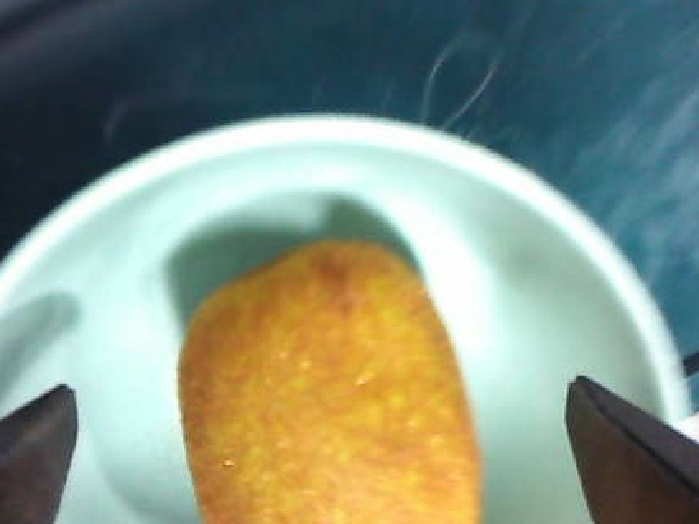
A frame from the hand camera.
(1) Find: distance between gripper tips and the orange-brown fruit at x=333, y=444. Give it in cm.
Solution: 1
